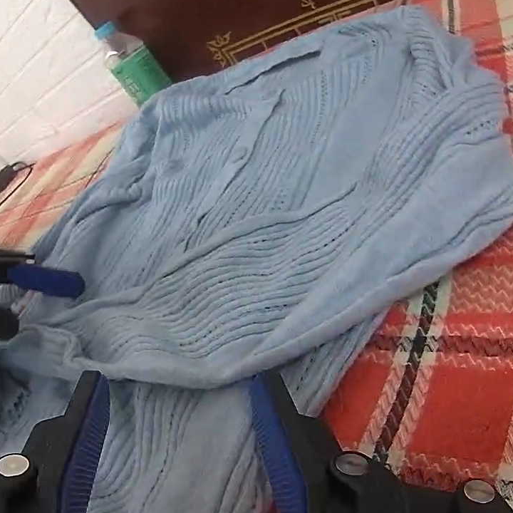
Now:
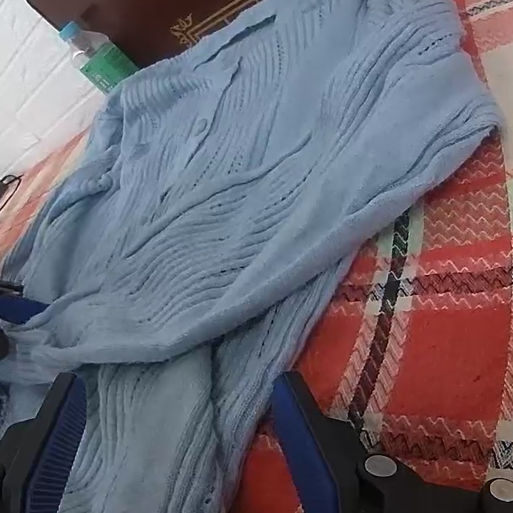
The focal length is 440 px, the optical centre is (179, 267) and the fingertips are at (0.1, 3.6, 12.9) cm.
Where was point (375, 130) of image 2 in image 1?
[423, 202]
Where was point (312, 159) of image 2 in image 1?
[356, 212]
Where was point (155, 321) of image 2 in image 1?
[198, 347]
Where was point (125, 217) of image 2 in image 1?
[157, 232]
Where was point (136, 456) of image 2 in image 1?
[180, 471]
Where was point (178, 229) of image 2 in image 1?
[223, 259]
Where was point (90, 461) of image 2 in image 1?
[121, 467]
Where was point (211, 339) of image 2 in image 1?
[257, 373]
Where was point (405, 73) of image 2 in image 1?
[454, 152]
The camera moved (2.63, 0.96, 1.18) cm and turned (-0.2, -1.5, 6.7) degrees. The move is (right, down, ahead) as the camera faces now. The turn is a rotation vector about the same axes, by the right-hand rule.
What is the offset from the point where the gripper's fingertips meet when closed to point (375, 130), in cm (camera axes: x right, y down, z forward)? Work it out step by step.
Match in image 1: (423, 202)
Lens distortion: too large to triangulate
Depth ≈ 13.3 cm
Right of the camera ≈ 6.6 cm
Down from the camera ≈ -4.7 cm
Offset = (right, down, depth) - fingertips = (6.6, -4.7, 13.3) - (0.1, 3.6, 12.9) = (6.5, -8.3, 0.4) cm
Between the fingers? no
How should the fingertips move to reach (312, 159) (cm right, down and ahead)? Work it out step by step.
Match in image 1: (356, 212)
Lens distortion: too large to triangulate
Depth ≈ 17.7 cm
Right of the camera ≈ 5.6 cm
Down from the camera ≈ -4.6 cm
Offset = (right, down, depth) - fingertips = (5.6, -4.6, 17.7) - (0.1, 3.6, 12.9) = (5.5, -8.2, 4.8) cm
Between the fingers? no
